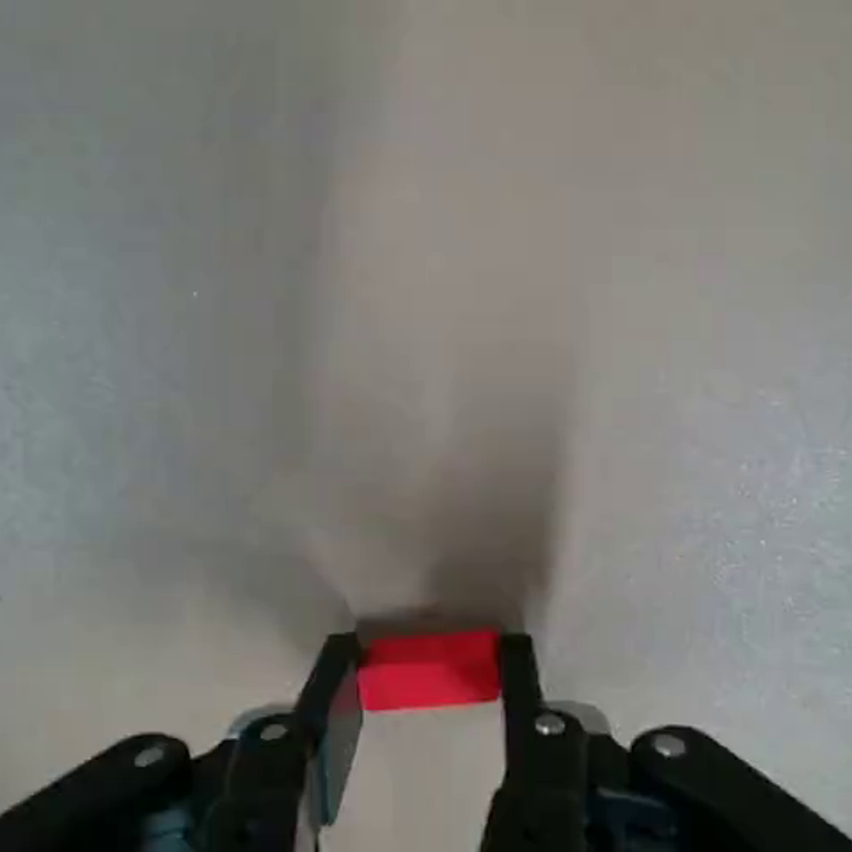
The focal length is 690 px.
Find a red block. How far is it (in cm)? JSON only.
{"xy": [444, 670], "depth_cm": 15.0}
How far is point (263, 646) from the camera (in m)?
0.161
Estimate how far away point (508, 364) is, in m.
0.147
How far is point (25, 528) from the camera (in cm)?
15.9
